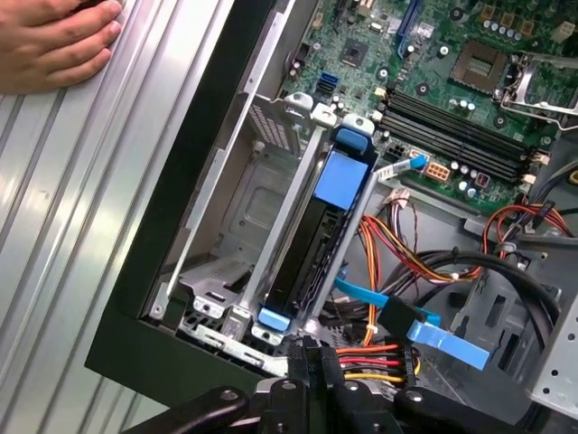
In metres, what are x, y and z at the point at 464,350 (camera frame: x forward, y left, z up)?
(0.143, -0.071, -0.052)

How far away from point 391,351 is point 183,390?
10.7 cm

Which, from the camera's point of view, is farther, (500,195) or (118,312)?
(500,195)

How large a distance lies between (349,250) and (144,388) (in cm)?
21.8

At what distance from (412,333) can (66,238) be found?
360mm

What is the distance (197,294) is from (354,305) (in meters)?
0.129

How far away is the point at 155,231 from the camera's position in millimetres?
181

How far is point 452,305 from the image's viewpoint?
339 mm

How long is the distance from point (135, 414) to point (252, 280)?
0.273 metres

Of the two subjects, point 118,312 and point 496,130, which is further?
point 496,130

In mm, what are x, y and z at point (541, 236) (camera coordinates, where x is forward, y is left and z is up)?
(270, -193, -11)

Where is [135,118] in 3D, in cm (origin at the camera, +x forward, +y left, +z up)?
(36.1, 15.7, 10.5)

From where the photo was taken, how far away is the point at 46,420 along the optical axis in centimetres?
36.9

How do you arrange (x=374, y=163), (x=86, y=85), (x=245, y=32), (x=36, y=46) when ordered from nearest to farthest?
(x=245, y=32), (x=374, y=163), (x=36, y=46), (x=86, y=85)

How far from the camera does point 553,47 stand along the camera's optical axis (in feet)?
1.045

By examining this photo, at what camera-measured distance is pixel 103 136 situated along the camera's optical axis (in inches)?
14.28

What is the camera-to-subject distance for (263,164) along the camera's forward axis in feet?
1.143

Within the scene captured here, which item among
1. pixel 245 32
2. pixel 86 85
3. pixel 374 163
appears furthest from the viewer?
pixel 86 85

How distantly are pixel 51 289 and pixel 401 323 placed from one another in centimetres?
37.0

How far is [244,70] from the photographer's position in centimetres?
17.9

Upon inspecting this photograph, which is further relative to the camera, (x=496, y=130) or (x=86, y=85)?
(x=86, y=85)

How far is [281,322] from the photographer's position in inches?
7.44

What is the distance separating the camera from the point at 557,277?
24.5 cm
